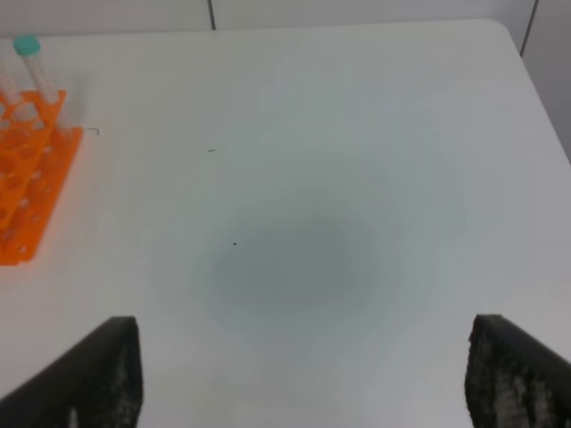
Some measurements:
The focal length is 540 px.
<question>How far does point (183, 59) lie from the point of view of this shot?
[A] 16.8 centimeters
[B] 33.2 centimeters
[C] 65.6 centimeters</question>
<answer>C</answer>
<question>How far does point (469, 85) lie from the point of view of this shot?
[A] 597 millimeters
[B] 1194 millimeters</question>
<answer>A</answer>
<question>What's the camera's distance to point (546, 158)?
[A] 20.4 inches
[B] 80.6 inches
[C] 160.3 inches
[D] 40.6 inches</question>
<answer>A</answer>
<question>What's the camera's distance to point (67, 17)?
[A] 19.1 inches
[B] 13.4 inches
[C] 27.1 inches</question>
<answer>C</answer>
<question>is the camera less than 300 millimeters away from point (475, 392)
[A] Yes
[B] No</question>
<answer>A</answer>
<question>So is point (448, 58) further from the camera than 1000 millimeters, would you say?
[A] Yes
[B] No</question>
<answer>B</answer>
